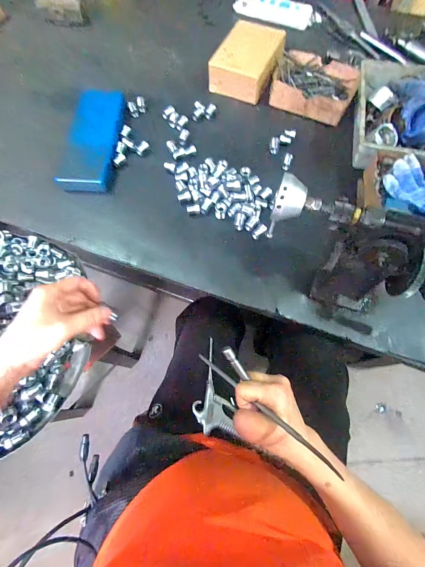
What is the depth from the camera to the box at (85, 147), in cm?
53.4
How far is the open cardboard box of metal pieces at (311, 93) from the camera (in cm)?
58.1
